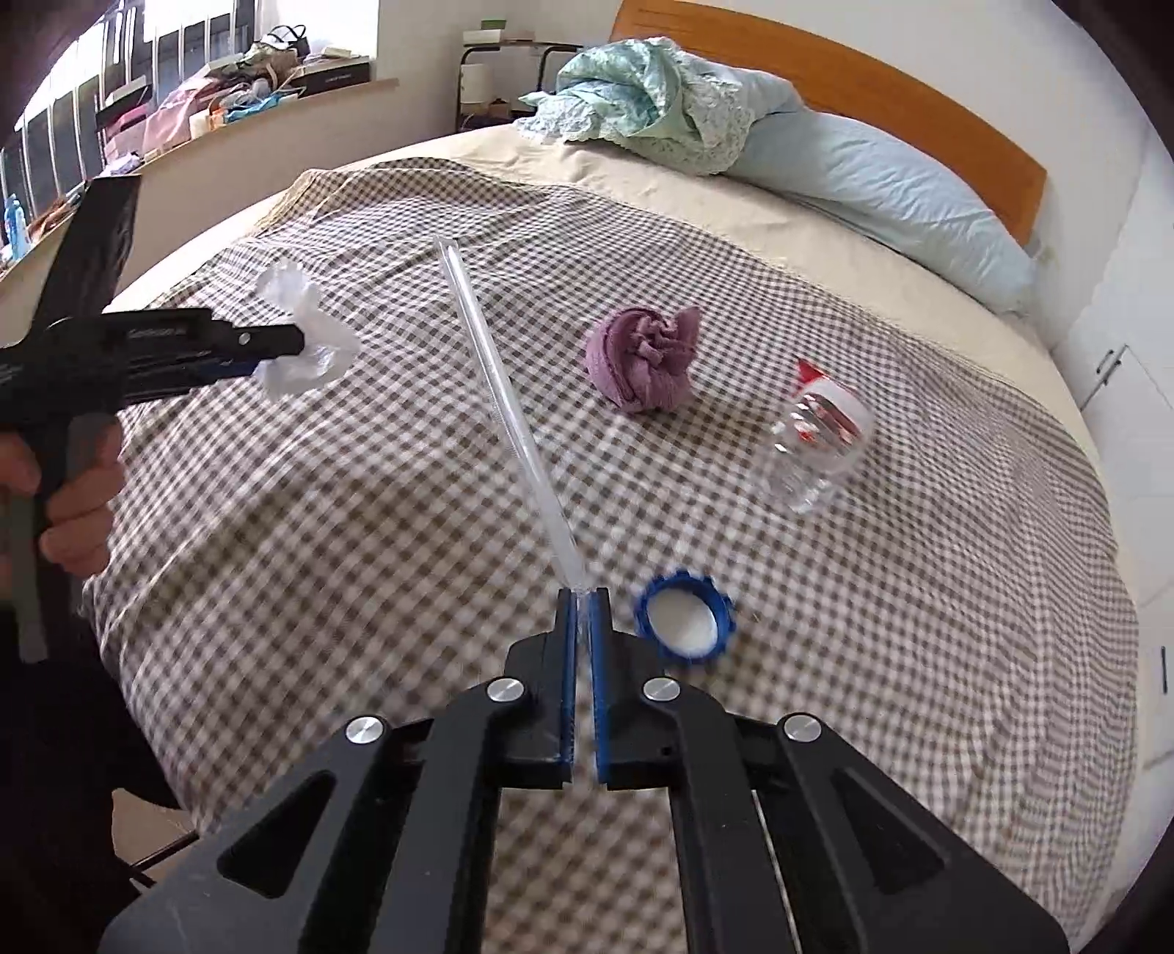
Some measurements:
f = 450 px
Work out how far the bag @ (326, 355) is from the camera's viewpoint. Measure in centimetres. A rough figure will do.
Around 19cm
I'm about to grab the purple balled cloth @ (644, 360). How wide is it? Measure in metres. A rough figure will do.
Around 0.08m
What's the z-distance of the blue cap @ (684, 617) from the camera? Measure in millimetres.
Around 226mm
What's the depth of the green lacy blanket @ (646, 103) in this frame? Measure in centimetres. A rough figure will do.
Around 70cm
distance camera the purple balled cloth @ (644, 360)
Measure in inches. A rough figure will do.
Around 12in
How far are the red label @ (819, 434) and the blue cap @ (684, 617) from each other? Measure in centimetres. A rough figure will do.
Around 14cm
